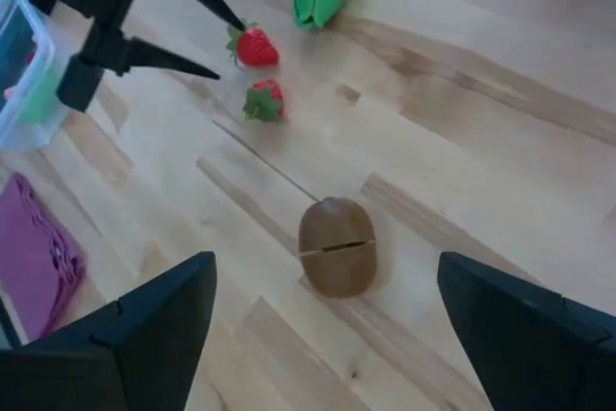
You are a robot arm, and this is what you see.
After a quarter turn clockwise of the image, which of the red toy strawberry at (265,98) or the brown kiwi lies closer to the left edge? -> the brown kiwi
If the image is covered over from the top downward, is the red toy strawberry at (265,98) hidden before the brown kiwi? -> yes
